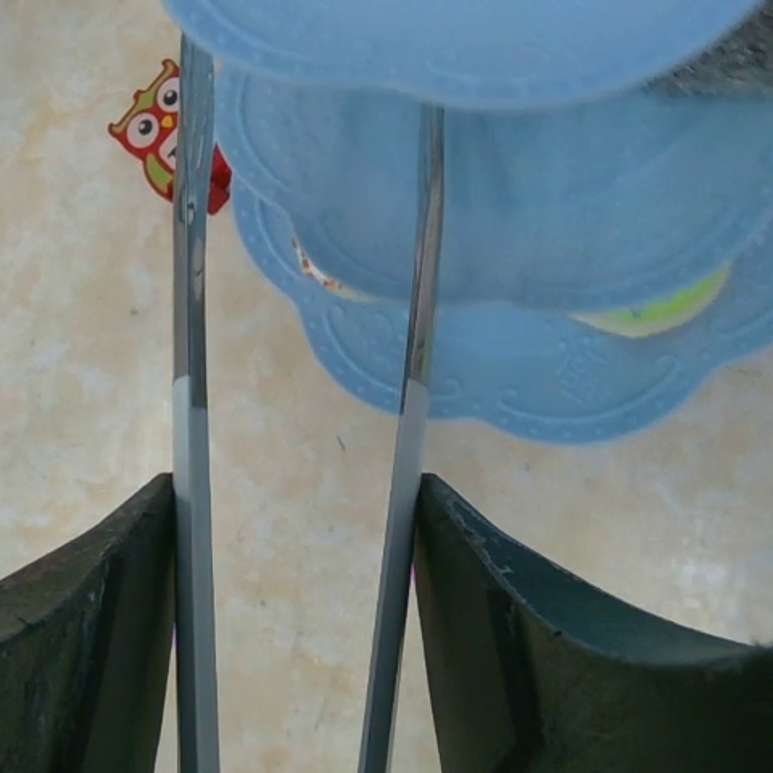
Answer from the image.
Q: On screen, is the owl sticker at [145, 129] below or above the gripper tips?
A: above
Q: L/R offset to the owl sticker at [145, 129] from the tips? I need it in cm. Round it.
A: left: 8
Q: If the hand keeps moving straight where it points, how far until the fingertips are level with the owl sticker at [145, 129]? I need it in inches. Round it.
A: 10
